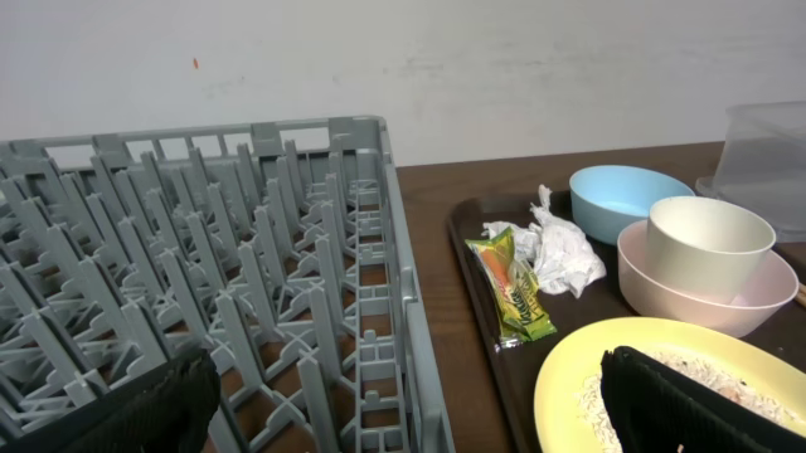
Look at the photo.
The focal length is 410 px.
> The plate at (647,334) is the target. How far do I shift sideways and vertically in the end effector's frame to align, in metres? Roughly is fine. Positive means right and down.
(0.18, 0.13)
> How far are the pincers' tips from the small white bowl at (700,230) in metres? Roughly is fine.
0.33
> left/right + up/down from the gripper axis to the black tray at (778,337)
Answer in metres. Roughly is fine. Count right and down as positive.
(0.28, 0.14)
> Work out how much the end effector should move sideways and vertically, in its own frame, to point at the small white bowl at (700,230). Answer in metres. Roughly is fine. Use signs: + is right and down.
(0.23, 0.07)
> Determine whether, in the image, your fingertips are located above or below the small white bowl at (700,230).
below
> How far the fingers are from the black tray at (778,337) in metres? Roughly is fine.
0.35
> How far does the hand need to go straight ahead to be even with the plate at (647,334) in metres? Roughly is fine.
0.16
